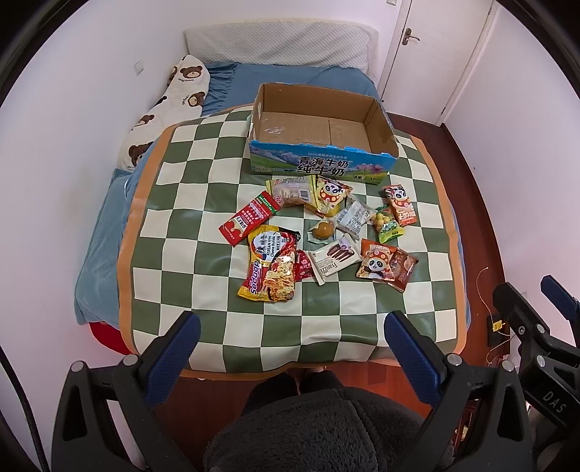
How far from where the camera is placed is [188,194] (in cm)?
34.1

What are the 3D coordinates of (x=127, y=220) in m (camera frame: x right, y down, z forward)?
(-0.290, -0.040, 0.320)

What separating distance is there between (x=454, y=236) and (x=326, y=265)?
0.769ft

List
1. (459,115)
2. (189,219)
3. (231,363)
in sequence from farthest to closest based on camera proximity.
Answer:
(459,115) → (189,219) → (231,363)

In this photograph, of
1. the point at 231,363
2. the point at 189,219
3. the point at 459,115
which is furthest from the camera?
the point at 459,115

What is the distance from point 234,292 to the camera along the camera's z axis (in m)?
0.282

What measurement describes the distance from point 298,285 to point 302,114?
33.9 cm

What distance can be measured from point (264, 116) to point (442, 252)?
0.412m

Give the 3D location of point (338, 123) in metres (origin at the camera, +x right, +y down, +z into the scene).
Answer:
(0.096, -0.240, 0.399)

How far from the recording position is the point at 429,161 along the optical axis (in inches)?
15.05

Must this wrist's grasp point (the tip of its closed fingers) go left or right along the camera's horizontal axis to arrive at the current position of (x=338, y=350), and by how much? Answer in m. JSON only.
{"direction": "right", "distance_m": 0.060}

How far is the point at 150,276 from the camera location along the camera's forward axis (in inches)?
11.26

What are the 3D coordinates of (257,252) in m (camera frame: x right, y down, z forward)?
(-0.044, 0.012, 0.296)

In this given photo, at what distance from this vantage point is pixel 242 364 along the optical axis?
252mm

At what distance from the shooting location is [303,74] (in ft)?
4.196

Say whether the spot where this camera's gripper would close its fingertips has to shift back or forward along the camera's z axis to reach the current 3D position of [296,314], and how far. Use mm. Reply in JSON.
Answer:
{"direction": "forward", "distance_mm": 139}

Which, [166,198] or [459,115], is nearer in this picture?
[166,198]

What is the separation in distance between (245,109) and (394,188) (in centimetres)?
36.1

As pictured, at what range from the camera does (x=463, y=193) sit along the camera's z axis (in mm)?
1482

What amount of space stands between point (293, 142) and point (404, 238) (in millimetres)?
250

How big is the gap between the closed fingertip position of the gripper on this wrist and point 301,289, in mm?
155

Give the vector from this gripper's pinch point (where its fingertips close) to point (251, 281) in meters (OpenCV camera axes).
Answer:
(-0.050, 0.014, 0.150)

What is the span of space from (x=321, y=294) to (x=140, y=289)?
266 mm

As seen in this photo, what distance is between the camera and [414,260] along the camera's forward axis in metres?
0.288

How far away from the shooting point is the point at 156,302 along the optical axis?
27.3 centimetres

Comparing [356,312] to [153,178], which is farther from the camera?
[153,178]
